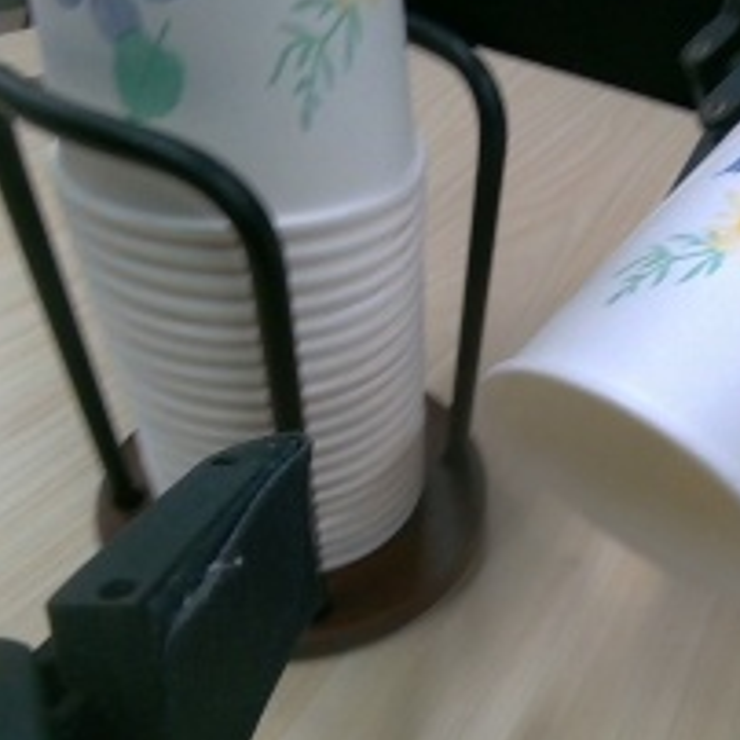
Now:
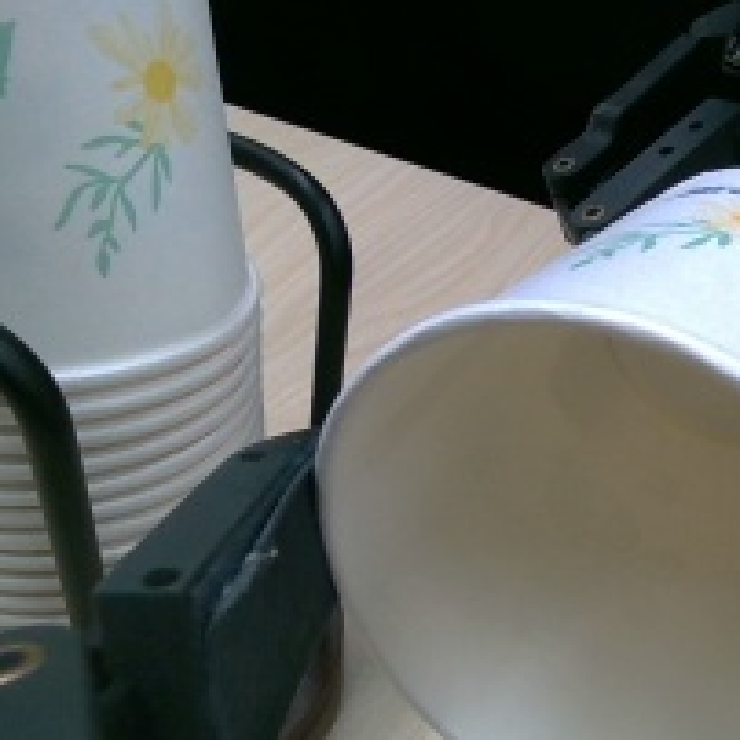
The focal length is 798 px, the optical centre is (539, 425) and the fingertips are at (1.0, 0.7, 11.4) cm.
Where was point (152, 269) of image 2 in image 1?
[343, 126]
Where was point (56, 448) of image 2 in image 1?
[272, 290]
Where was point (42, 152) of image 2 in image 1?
[261, 11]
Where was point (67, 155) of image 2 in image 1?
[281, 15]
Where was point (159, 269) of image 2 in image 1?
[348, 127]
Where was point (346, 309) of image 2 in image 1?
[498, 186]
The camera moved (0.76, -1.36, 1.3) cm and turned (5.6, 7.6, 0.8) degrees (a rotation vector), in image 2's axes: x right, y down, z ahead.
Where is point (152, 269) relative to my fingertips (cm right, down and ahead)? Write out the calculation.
Match in image 1: (343, 126)
Lens distortion: small
Without the rotation = (343, 126) rotated by (-5.6, -7.6, -0.8) degrees = (231, 205)
Disparity in x = 231 - 152 = 79 px
Pixels from centre = 231 - 539 = -308 px
Depth = (focal length × move right - pixels from centre × move ahead) / disparity = (798 × 0.76 - (-308) × 1.3) / 79 = (606.48 - (-400.4)) / 79 = 1006.88 / 79 = 12.7 cm
Right of the camera = (x - centre x) × depth / focal length = (152 - 539) × 12.7 / 798 = -6.2 cm
Down from the camera = (y - centre y) × depth / focal length = (269 - 425) × 12.7 / 798 = -2.5 cm
From the fingertips = (right, down, depth) - fingertips = (-6.2, -2.5, 12.7) - (1.0, 0.7, 11.4) = (-7.2, -3.2, 1.3) cm
Is that point where the fingertips would close? no
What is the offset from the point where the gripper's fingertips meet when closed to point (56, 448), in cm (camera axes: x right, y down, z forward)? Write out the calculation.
Match in image 1: (272, 290)
Lens distortion: small
Without the rotation = (272, 290) rotated by (-5.6, -7.6, -0.8) degrees = (151, 369)
Disparity in x = 151 - 56 = 95 px
Pixels from centre = 151 - 539 = -388 px
Depth = (focal length × move right - pixels from centre × move ahead) / disparity = (798 × 0.76 - (-388) × 1.3) / 95 = (606.48 - (-504.4)) / 95 = 1110.88 / 95 = 11.7 cm
Right of the camera = (x - centre x) × depth / focal length = (56 - 539) × 11.7 / 798 = -7.1 cm
Down from the camera = (y - centre y) × depth / focal length = (448 - 425) × 11.7 / 798 = 0.3 cm
From the fingertips = (right, down, depth) - fingertips = (-7.1, 0.3, 11.7) - (1.0, 0.7, 11.4) = (-8.1, -0.4, 0.3) cm
Is that point where the fingertips would close? no
